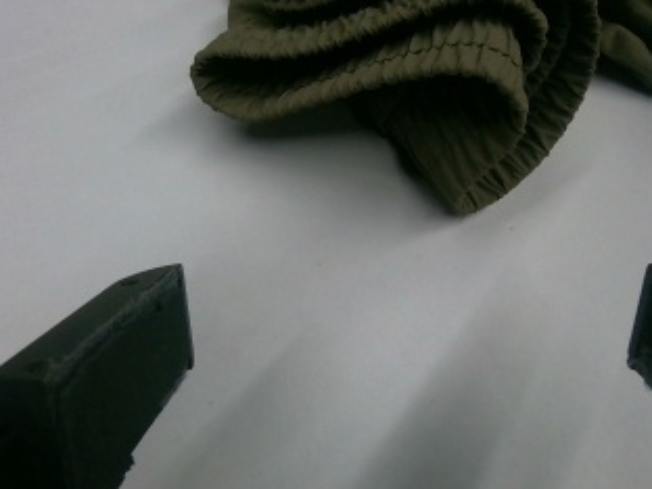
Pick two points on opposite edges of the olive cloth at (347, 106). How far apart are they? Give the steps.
Actual span ≈ 12.4 cm
Opposite edges: (210, 106), (577, 106)
Apparent span = 577 − 210 = 367 px
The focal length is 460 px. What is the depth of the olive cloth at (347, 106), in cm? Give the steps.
Depth = focal length × actual span / apparent span = 460 × 12.4 / 367 = 15.5 cm
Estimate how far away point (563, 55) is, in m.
0.154
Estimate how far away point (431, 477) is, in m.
0.118
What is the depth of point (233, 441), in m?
0.114
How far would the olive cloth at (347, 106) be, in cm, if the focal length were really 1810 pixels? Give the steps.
Depth = focal length × actual span / apparent span = 1810 × 12.4 / 367 = 61.2 cm
